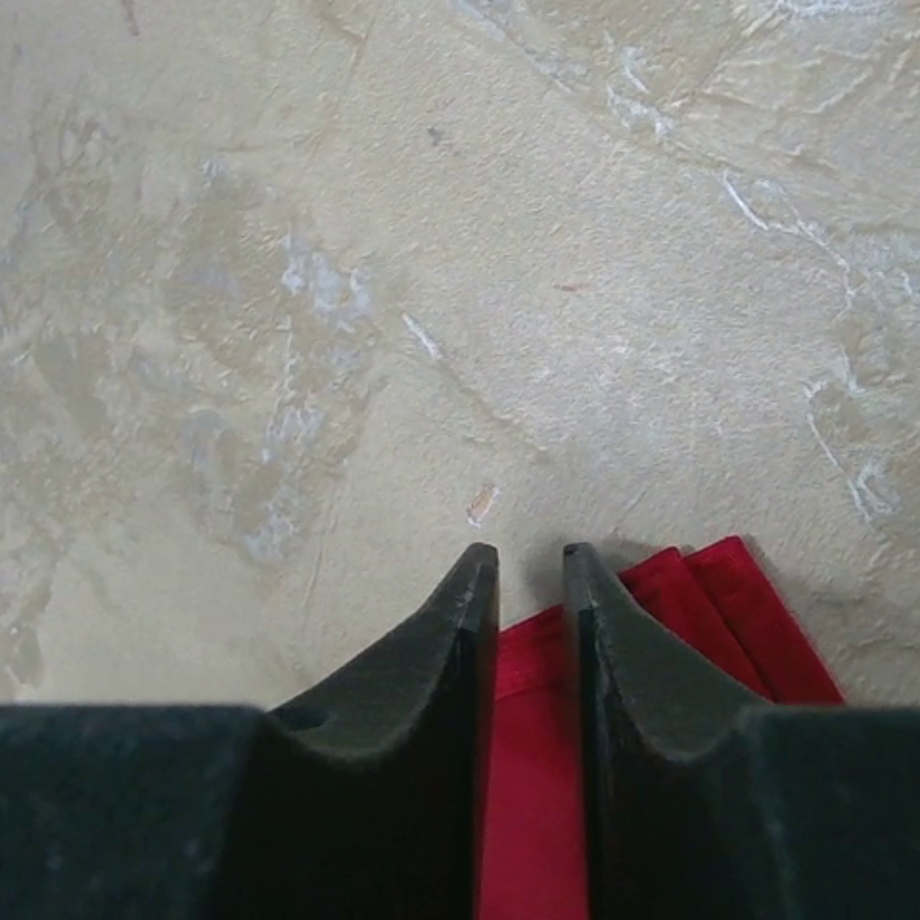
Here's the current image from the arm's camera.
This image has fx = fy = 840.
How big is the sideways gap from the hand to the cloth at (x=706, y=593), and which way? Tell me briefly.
It comes to 0.030 meters right.
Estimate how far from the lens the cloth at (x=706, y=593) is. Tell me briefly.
Approximately 0.140 meters.
